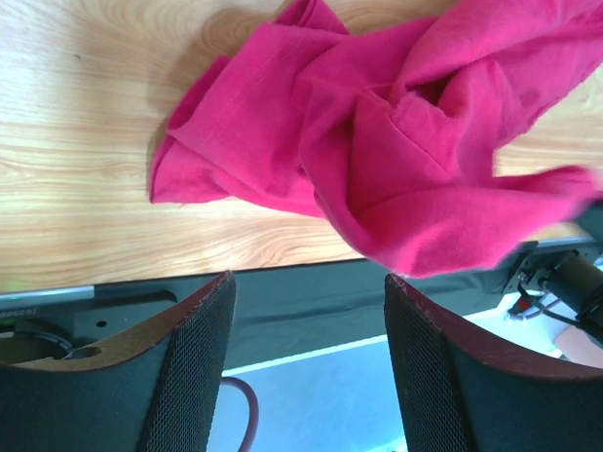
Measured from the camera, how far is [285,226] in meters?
0.289

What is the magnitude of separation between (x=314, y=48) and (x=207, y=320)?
153 mm

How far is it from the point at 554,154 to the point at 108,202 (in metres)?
0.403

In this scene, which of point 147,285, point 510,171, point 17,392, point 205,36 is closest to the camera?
point 17,392

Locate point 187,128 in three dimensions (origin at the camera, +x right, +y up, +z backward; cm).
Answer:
(-5.5, 4.7, -18.5)

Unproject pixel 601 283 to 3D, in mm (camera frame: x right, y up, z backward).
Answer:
(377, -73, -462)

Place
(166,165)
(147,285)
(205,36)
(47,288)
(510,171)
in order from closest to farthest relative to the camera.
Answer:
(205,36), (166,165), (47,288), (147,285), (510,171)

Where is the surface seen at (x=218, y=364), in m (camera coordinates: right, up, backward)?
(-0.026, -0.044, -0.120)

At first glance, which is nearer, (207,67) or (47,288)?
(207,67)

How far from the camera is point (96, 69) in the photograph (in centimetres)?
18.2

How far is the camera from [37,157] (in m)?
0.194

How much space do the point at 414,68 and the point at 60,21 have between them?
0.165 metres

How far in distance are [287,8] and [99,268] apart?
19.3cm

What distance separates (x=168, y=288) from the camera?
0.913ft

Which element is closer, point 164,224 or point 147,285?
point 164,224

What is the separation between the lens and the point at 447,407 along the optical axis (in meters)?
0.077

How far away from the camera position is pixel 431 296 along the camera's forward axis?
43.5 centimetres

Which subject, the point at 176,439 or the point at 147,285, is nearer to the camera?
the point at 176,439

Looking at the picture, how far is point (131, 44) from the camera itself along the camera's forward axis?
182 millimetres

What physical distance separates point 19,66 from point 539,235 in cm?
52.4

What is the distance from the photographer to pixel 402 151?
153 mm

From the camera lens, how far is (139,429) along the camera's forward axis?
6.6 cm

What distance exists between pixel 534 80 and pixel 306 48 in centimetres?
17.7
